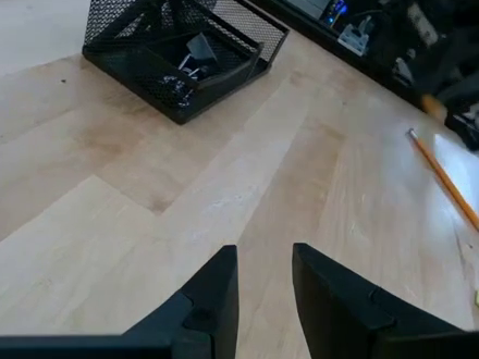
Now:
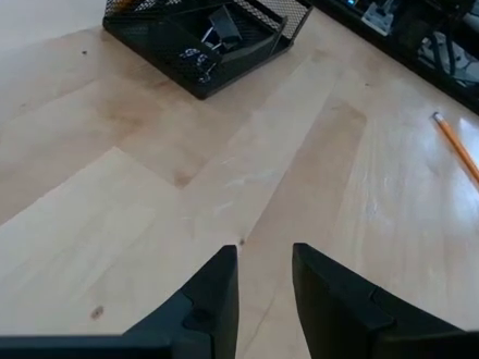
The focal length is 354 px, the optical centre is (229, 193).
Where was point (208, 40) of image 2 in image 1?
[186, 66]
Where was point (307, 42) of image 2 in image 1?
[285, 64]
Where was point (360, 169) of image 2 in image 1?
[338, 188]
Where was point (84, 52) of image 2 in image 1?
[63, 81]
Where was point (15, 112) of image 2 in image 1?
out of view
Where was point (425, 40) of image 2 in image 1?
[398, 60]
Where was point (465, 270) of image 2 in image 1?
[441, 284]
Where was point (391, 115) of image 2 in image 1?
[367, 134]
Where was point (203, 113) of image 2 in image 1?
[181, 138]
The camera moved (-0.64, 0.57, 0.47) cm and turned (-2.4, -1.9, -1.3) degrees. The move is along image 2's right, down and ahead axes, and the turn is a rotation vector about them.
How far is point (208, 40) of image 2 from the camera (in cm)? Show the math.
Match in image 1: (186, 66)
Lens distortion: small
Without the rotation = (186, 66) rotated by (2.4, 1.9, 1.3) degrees = (200, 49)
Disparity in y = 49 - 40 = 9 px, too small to triangulate
Depth by eye: about 29.3 cm
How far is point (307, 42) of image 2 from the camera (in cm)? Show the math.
Match in image 1: (285, 64)
Lens distortion: small
Without the rotation = (285, 64) rotated by (2.4, 1.9, 1.3) degrees = (301, 48)
Disparity in x = 301 - 307 = -6 px, too small to triangulate
Depth by eye: about 44.4 cm
